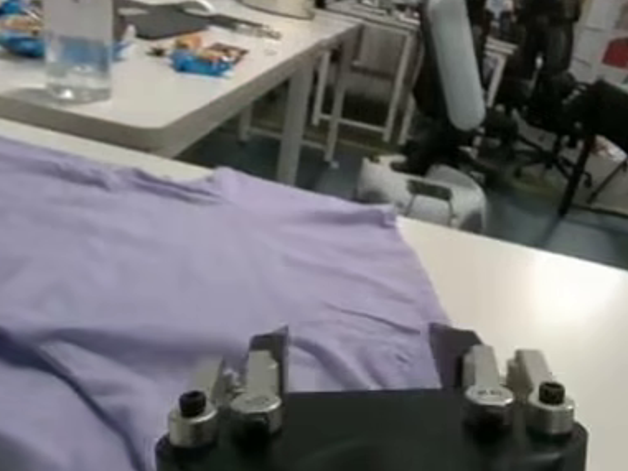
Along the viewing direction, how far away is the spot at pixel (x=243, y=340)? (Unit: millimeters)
320 millimeters
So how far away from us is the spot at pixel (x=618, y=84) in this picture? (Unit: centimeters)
248.8 centimeters
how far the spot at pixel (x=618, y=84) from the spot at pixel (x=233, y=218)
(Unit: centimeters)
263.5 centimeters
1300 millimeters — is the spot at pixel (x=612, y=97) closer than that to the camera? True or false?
False
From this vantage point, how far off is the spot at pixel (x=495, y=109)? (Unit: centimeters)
368.6 centimeters
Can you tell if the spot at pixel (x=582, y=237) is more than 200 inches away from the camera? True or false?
False
